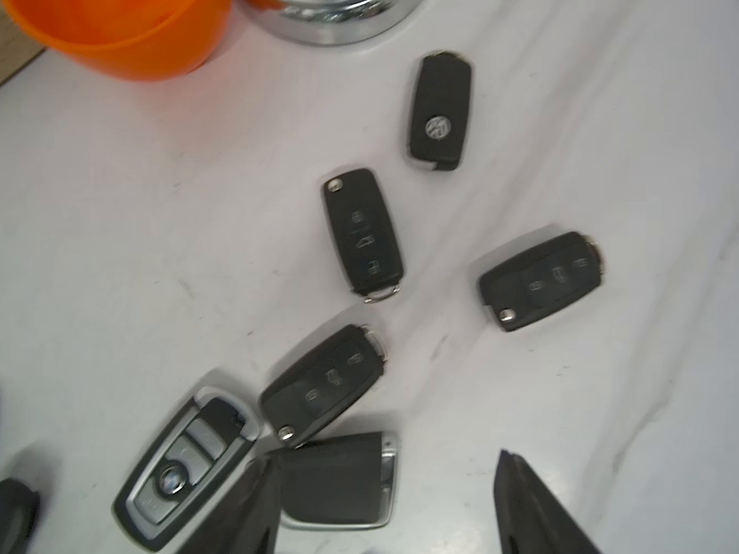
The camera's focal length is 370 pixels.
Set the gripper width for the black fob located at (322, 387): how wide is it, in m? 0.033 meters
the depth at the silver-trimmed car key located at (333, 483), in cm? 18.1 centimeters
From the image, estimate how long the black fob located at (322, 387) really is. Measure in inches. 2.5 inches
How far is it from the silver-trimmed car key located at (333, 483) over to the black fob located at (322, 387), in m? 0.043 meters
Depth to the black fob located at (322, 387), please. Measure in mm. 186 millimeters
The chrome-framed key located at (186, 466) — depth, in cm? 18.0 centimeters
